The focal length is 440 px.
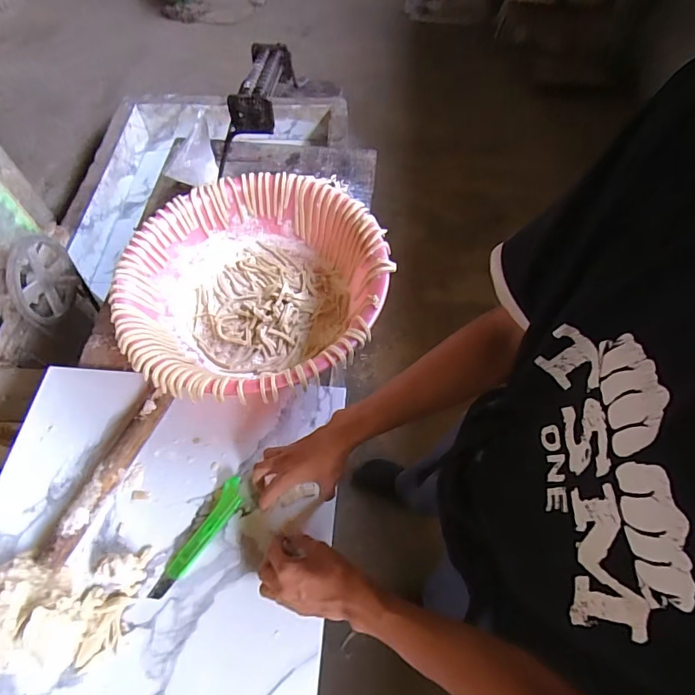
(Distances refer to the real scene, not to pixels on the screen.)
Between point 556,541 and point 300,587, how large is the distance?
0.953 feet

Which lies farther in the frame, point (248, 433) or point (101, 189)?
point (101, 189)

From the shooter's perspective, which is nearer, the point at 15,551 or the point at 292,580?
the point at 292,580

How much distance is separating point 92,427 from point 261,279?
0.368 m

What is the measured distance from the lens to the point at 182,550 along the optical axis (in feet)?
1.930

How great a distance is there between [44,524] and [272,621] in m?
0.350

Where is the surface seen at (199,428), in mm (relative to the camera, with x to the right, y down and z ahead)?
(-226, 123, 668)

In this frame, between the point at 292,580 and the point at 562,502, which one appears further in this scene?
the point at 292,580

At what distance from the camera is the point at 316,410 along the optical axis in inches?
26.90

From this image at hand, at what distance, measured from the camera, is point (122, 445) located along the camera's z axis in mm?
631

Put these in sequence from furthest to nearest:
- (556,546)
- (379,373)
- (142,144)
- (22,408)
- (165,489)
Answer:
(142,144) → (379,373) → (22,408) → (165,489) → (556,546)

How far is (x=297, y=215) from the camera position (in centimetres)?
81.3

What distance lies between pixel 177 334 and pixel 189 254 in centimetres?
15.7

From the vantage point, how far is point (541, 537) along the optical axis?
36.1cm

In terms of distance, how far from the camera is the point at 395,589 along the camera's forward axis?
1.181m

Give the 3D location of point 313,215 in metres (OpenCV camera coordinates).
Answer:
(-0.062, -0.239, 0.794)

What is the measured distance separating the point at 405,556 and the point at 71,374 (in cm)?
98.7

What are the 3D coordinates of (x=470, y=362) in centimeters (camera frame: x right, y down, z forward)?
(13.4, 1.6, 47.6)

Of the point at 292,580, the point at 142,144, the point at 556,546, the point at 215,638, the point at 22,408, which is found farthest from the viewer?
the point at 142,144

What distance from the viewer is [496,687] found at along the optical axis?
36.0cm

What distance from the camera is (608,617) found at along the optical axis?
0.279 m

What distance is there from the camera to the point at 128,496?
2.054 ft
